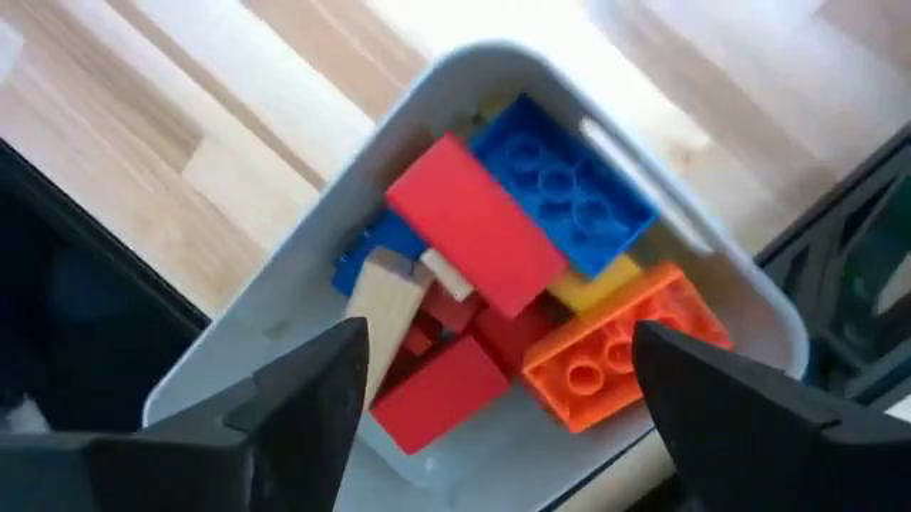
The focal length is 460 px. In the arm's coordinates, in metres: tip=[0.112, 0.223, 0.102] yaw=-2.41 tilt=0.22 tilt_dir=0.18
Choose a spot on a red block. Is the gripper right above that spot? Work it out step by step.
Red block: pixel (447, 196)
Where the gripper would land: (521, 282)
Offset right in the picture ~ -0.024 m
Offset up in the picture ~ 0.028 m
Picture right, in the arm's axes = (cos(yaw), sin(yaw)) = (cos(-2.41), sin(-2.41)) = (-0.744, -0.668)
Picture up, in the arm's axes = (-sin(yaw), cos(yaw)) = (0.668, -0.744)
Move = offset right * picture right + offset up * picture up = -0.024 * (-0.744, -0.668) + 0.028 * (0.668, -0.744) = (0.037, -0.005) m
Target = tip + move = (0.112, 0.223) + (0.037, -0.005) = (0.149, 0.218) m
Length of the move = sqrt(0.037**2 + (-0.005)**2) = 0.037 m
Lined up (within 0.02 m)? 0.037 >= 0.02, so no
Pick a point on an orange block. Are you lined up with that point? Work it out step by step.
Orange block: pixel (577, 367)
Where the gripper would land: (521, 282)
Offset right in the picture ~ 0.020 m
Offset up in the picture ~ -0.034 m
Picture right, in the arm's axes = (cos(yaw), sin(yaw)) = (cos(-2.41), sin(-2.41)) = (-0.744, -0.668)
Picture up, in the arm's axes = (-sin(yaw), cos(yaw)) = (0.668, -0.744)
Move = offset right * picture right + offset up * picture up = 0.020 * (-0.744, -0.668) + (-0.034) * (0.668, -0.744) = (-0.038, 0.012) m
Target = tip + move = (0.112, 0.223) + (-0.038, 0.012) = (0.074, 0.235) m
Length of the move = sqrt((-0.038)**2 + 0.012**2) = 0.040 m
Lined up (within 0.02 m)? 0.040 >= 0.02, so no
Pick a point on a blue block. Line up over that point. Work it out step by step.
Blue block: pixel (580, 201)
Where the gripper would land: (521, 282)
Offset right in the picture ~ 0.018 m
Offset up in the picture ~ 0.026 m
Picture right, in the arm's axes = (cos(yaw), sin(yaw)) = (cos(-2.41), sin(-2.41)) = (-0.744, -0.668)
Picture up, in the arm's axes = (-sin(yaw), cos(yaw)) = (0.668, -0.744)
Move = offset right * picture right + offset up * picture up = 0.018 * (-0.744, -0.668) + 0.026 * (0.668, -0.744) = (0.004, -0.031) m
Target = tip + move = (0.112, 0.223) + (0.004, -0.031) = (0.116, 0.192) m
Length of the move = sqrt(0.004**2 + (-0.031)**2) = 0.031 m
Already lined up (within 0.02 m)? 0.031 >= 0.02, so no
